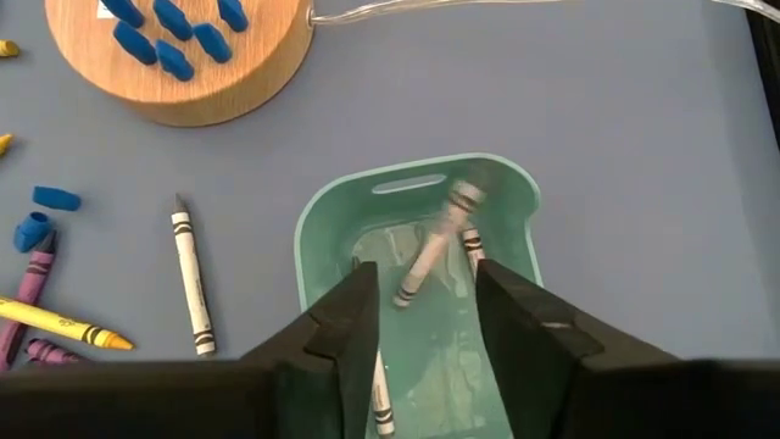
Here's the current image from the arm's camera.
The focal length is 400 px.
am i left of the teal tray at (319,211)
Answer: no
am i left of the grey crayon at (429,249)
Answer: yes
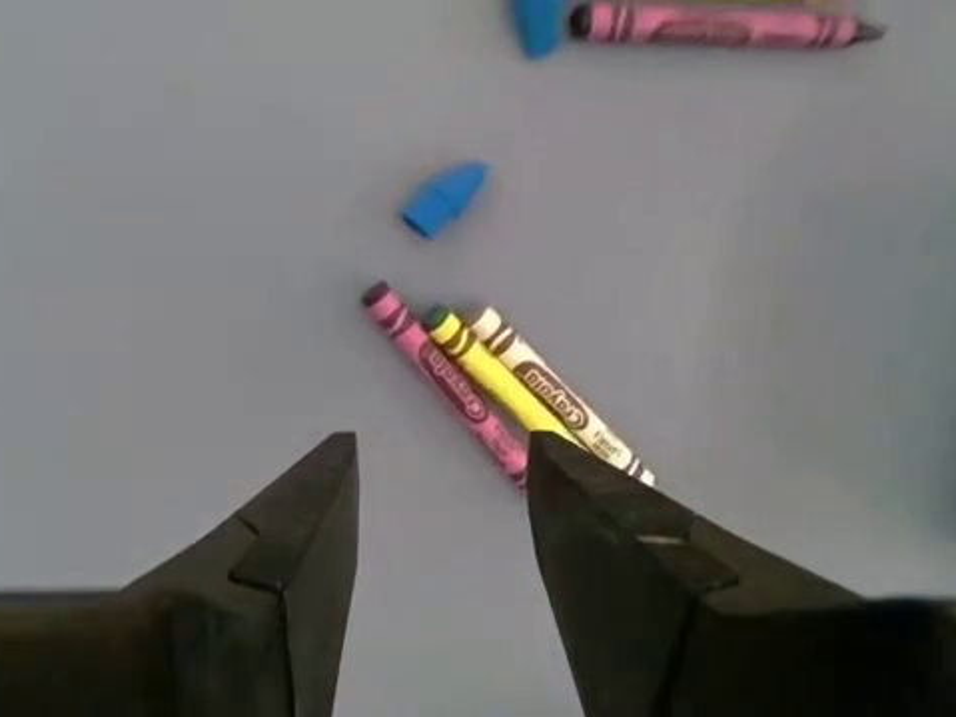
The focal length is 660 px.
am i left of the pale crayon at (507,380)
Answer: yes
